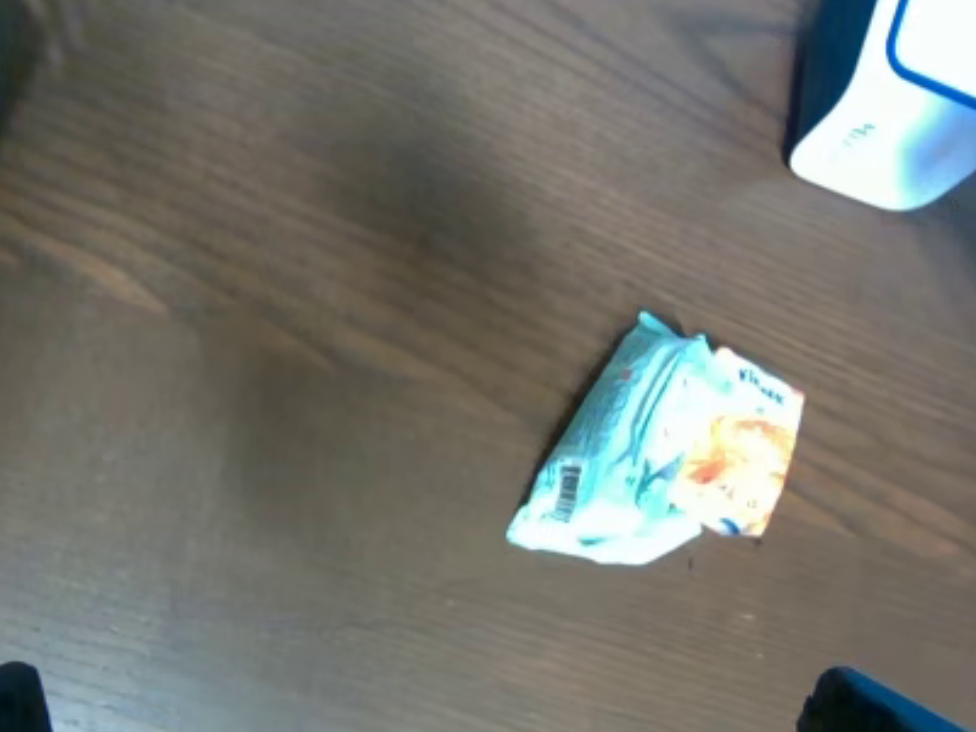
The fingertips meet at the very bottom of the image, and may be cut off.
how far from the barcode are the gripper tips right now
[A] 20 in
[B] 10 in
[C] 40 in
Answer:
[B]
